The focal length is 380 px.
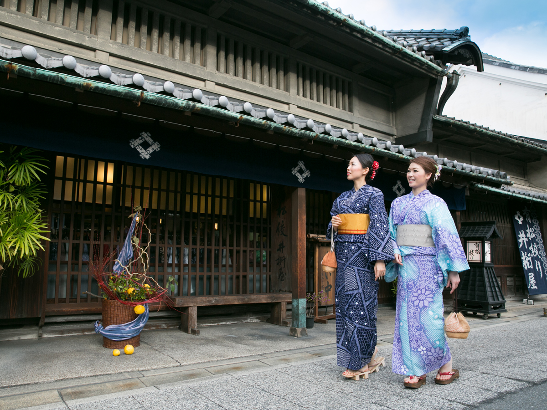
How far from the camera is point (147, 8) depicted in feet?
20.2

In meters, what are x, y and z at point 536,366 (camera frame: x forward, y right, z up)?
(4.44, 3.07, -1.88)

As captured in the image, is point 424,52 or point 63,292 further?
point 424,52

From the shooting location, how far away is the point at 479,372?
413cm

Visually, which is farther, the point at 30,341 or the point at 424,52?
the point at 424,52

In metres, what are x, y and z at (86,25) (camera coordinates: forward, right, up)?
(5.64, -2.77, 2.66)

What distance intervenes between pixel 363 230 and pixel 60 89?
143 inches

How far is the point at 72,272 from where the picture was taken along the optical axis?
5762 mm

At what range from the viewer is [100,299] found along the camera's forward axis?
235 inches

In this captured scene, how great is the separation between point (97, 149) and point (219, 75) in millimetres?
2862

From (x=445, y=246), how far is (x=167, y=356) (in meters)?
3.45

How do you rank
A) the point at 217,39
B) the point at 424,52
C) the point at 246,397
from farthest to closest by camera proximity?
the point at 424,52
the point at 217,39
the point at 246,397

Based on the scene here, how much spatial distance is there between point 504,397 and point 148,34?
6742mm

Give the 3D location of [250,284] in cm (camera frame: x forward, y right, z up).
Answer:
(755, -46, -159)

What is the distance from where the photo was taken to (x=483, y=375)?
13.2ft

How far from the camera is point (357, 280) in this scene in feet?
13.1

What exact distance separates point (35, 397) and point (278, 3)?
6.32 metres

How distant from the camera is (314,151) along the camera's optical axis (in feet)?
21.2

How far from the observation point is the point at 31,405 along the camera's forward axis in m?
3.09

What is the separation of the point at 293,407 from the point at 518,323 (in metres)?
7.15

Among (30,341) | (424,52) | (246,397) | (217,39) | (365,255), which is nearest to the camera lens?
(246,397)

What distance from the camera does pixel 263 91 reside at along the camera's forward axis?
731cm

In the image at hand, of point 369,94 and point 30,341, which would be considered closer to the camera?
point 30,341
